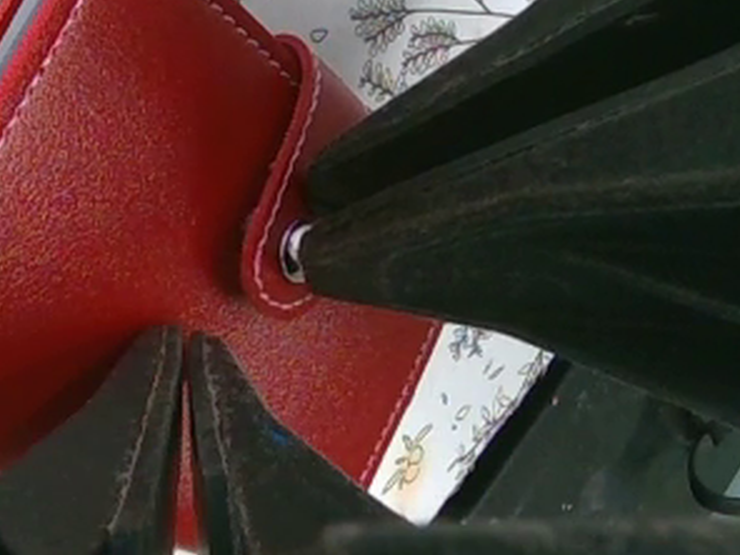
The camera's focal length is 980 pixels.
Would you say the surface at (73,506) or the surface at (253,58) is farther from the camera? The surface at (253,58).
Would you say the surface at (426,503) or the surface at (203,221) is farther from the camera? The surface at (426,503).
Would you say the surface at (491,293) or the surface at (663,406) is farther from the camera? The surface at (663,406).
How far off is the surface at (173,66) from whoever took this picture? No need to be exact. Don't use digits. Five inches.
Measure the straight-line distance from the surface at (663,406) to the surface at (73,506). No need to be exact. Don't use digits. Eleven inches.
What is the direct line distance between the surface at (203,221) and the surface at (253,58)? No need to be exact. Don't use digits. One inch.
